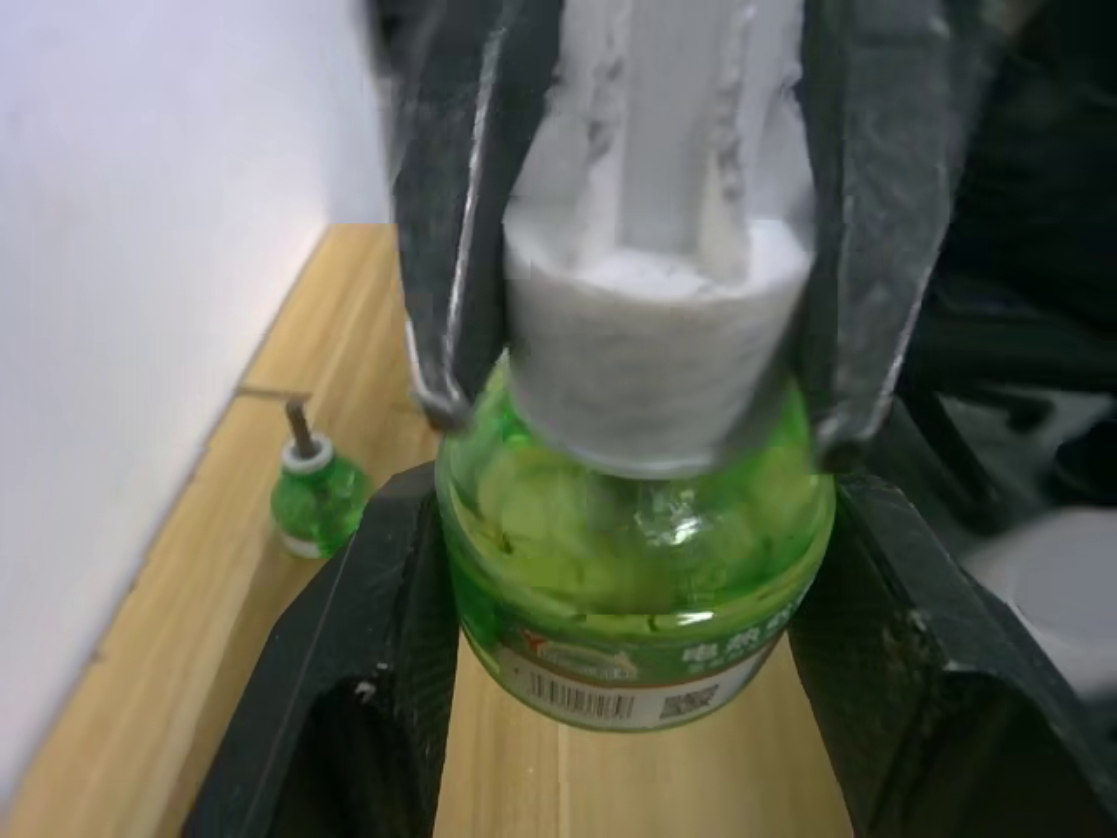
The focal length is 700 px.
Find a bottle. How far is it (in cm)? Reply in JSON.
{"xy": [625, 603], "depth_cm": 6.1}
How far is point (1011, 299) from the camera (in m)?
0.83
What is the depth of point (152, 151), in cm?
32.4
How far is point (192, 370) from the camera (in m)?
0.36
